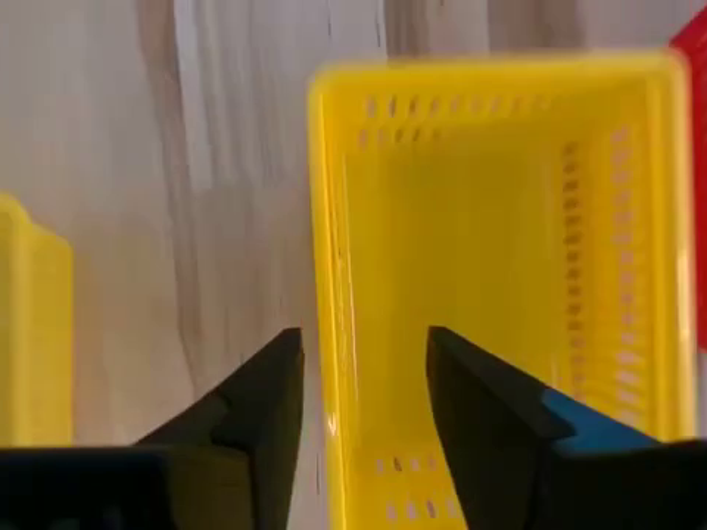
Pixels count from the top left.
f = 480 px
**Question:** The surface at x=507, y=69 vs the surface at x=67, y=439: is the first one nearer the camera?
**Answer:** yes

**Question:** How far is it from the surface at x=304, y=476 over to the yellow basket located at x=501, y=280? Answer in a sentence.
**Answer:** The Euclidean distance from the surface at x=304, y=476 to the yellow basket located at x=501, y=280 measures 119 mm.

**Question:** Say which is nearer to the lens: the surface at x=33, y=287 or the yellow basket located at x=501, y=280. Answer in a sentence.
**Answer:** Measured from the camera, the closer of the surface at x=33, y=287 and the yellow basket located at x=501, y=280 is the surface at x=33, y=287.

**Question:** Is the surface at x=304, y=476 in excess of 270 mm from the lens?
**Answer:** no

